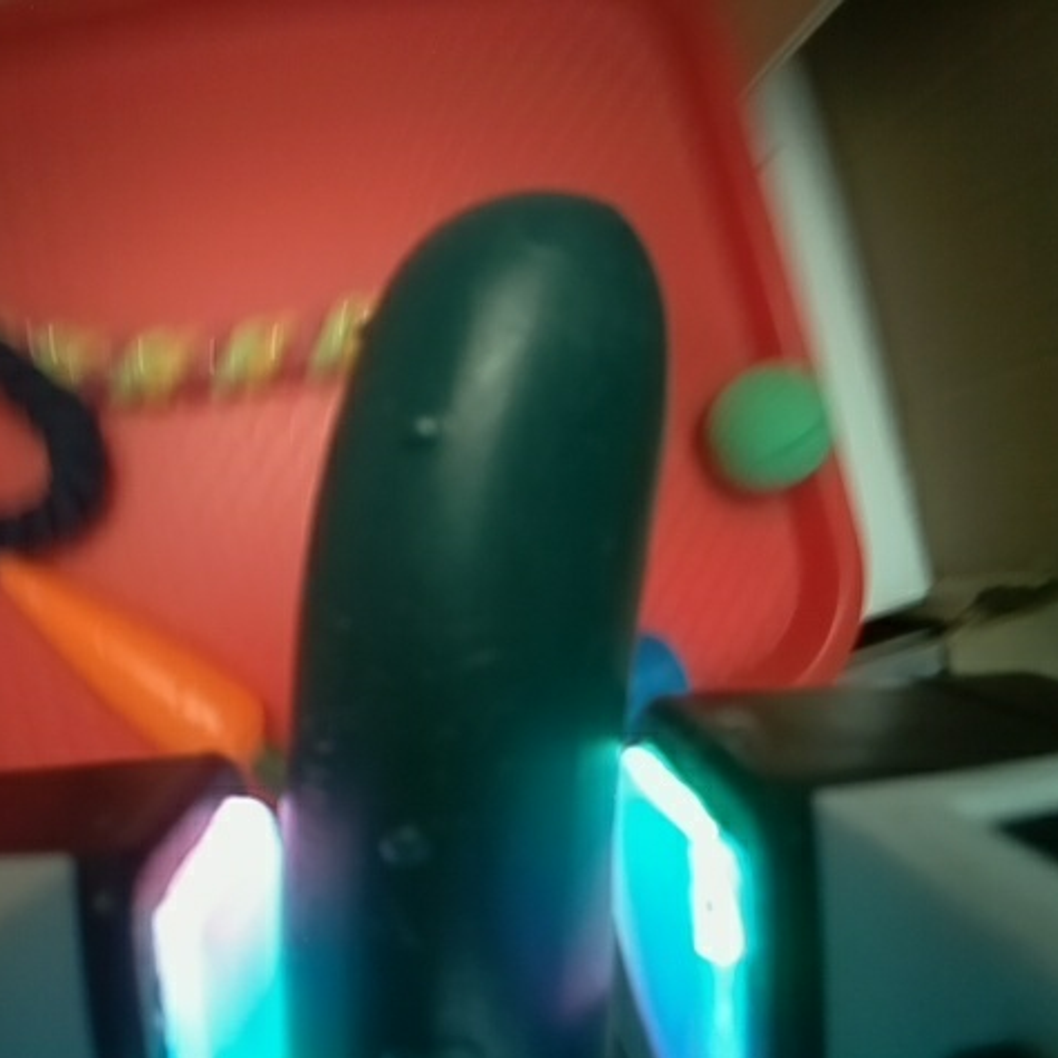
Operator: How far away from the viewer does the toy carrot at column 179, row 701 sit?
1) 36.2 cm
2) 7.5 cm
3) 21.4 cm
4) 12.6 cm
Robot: 3
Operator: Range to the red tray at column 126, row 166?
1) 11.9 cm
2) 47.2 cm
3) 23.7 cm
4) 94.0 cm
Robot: 3
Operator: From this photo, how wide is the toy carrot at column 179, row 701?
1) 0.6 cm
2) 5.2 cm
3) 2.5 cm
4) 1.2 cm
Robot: 3
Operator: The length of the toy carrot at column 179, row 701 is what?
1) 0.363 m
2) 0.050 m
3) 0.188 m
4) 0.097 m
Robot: 4
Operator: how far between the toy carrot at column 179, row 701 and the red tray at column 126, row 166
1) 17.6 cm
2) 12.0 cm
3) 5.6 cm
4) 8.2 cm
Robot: 1
